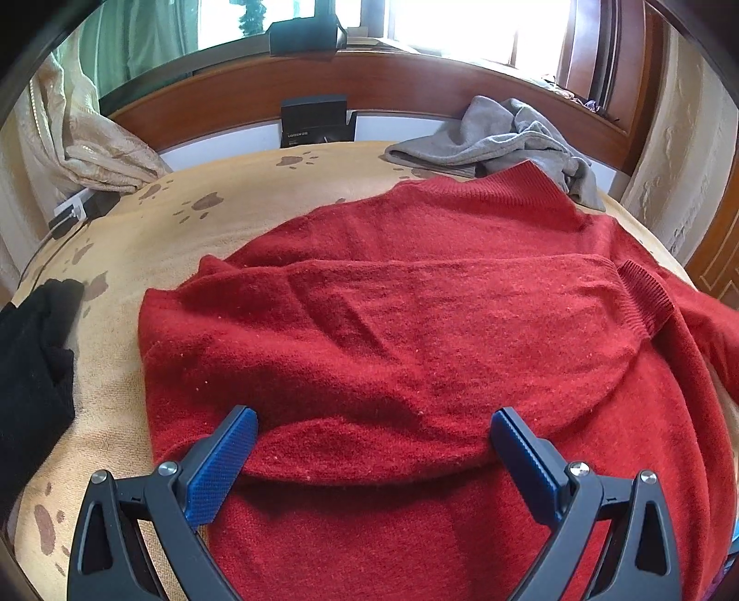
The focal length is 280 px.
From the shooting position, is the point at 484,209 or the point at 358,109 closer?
the point at 484,209

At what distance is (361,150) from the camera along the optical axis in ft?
1.172

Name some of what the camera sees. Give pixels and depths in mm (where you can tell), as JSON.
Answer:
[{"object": "black garment", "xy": [32, 365]}, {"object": "small black box", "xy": [314, 121], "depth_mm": 337}, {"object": "crumpled grey garment", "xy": [499, 138], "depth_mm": 266}, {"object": "red knitted wool sweater", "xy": [415, 333], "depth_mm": 141}]

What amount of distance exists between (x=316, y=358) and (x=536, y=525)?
0.398 feet

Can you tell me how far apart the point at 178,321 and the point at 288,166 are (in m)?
0.281

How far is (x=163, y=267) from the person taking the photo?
0.190 metres

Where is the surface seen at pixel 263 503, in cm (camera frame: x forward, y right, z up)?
(9.0, -4.3, -7.0)

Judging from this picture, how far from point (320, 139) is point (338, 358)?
0.394 m

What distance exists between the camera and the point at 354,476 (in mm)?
93

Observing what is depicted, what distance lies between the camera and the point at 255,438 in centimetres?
10.0

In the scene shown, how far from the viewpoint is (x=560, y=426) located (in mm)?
109

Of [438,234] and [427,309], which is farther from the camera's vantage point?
[438,234]

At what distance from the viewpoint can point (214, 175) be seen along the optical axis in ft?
1.016

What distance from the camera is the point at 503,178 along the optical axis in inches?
9.96

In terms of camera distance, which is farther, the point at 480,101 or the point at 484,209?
the point at 480,101

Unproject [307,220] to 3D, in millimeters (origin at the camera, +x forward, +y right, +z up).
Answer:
(210, -52, 83)

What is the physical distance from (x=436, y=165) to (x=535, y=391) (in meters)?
0.299

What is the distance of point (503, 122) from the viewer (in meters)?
0.288
